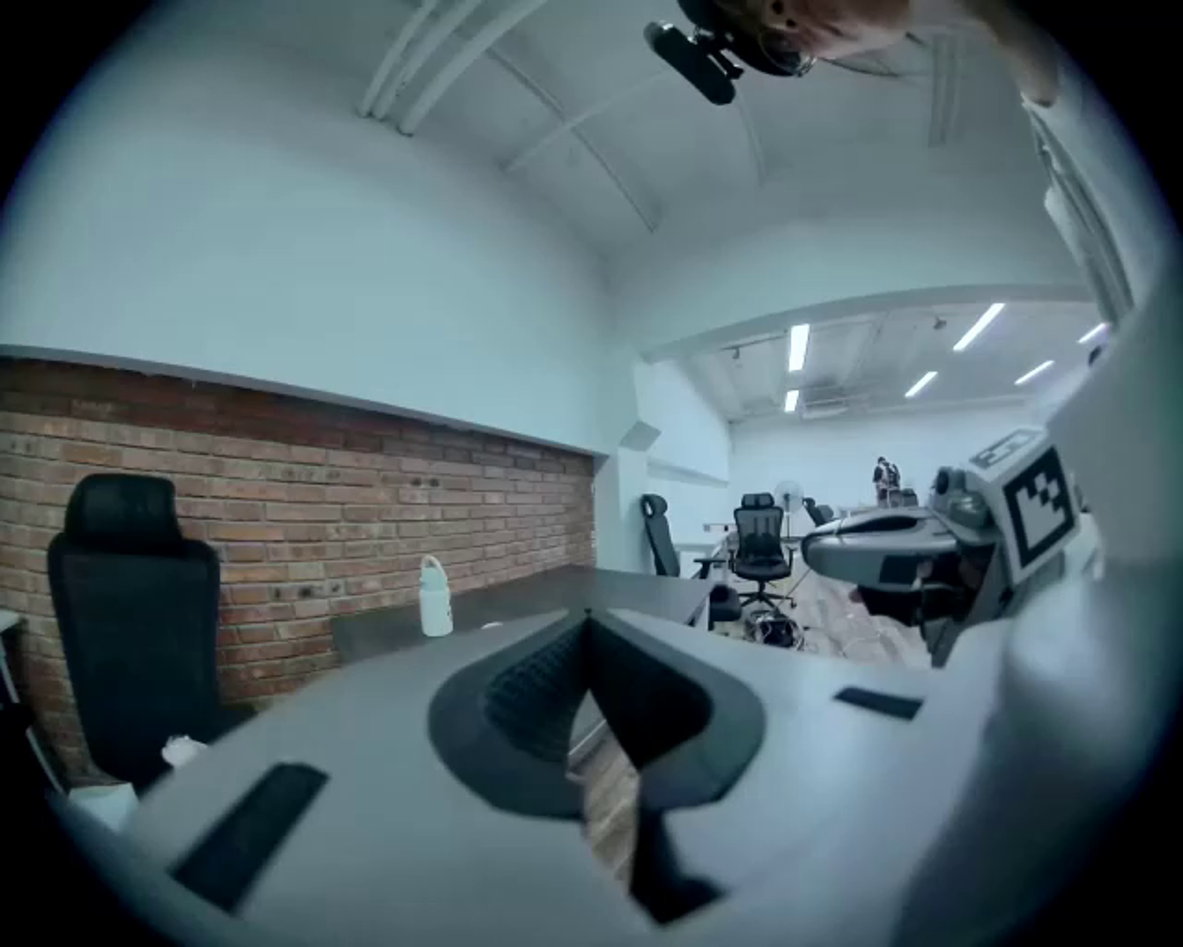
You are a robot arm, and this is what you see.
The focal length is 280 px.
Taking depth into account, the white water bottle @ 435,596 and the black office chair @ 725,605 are 1.471 m apart.
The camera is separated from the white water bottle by 0.652 m.
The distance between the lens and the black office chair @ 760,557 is 2.488 m.
